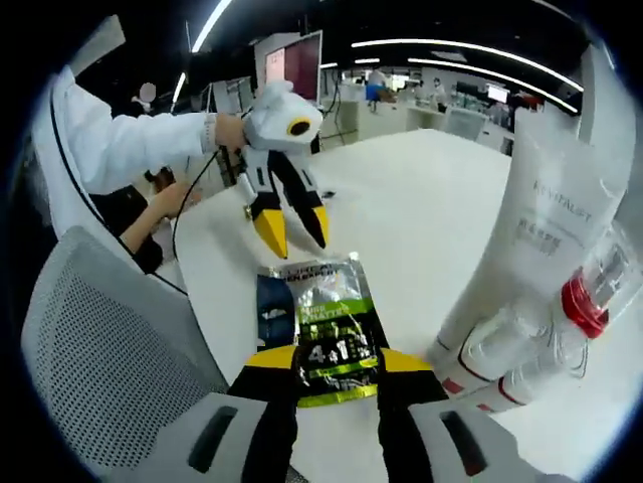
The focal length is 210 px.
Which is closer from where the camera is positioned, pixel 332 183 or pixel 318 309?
pixel 318 309

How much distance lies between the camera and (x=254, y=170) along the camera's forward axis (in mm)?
201

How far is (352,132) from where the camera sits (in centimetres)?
318.7

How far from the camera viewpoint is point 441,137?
2.486 feet

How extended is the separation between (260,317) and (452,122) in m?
1.807

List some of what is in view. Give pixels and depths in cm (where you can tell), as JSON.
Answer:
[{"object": "white tube", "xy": [548, 226]}, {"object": "foil sachet", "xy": [319, 331], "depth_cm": 18.3}]

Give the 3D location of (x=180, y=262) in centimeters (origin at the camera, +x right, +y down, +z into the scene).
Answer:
(-23.6, 1.6, 26.3)

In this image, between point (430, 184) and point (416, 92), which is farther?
point (416, 92)

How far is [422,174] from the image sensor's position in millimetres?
431

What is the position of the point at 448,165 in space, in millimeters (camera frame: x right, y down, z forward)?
(311, -235, 485)

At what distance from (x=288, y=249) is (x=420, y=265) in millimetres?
165

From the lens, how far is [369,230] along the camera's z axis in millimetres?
289

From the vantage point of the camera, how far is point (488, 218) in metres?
0.304

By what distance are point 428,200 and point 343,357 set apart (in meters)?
0.301

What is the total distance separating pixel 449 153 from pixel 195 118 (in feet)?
2.278

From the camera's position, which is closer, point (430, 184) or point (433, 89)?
point (430, 184)

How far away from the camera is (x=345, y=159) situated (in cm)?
50.9

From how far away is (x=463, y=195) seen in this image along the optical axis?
1.187 feet
